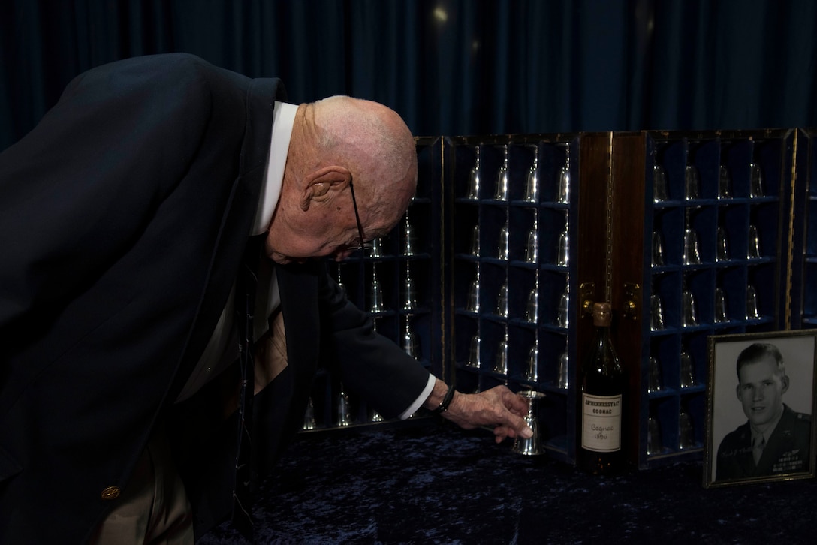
### How much distance separates the camera from the display case seen at (x=696, y=267)?
It's about 2.31 m away.

### Is the eyeglasses seen at (x=360, y=225) less than 3 m out from the lens?
yes

### depth of the silver goblet seen at (x=532, y=424)
It's 2.35 m away.

### At what distance from the camera does the cognac bottle seen at (x=601, y=400) appear?
Roughly 2.26 m from the viewpoint.

### the depth at pixel (x=641, y=166)?
I'd say 2.22 m.

### How far back from the lens is pixel (x=681, y=396)?
Somewhere near 2.38 m.

### What's the camera depth reading for pixel (x=43, y=70)?
Roughly 2.51 m.

